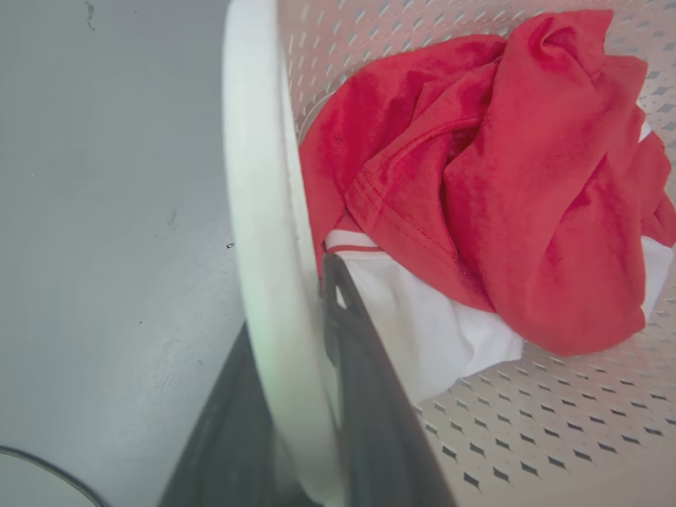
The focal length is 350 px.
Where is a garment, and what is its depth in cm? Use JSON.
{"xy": [474, 153], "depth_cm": 16.4}
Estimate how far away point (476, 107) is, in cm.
16.7
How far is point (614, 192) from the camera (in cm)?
16.6
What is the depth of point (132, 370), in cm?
19.7
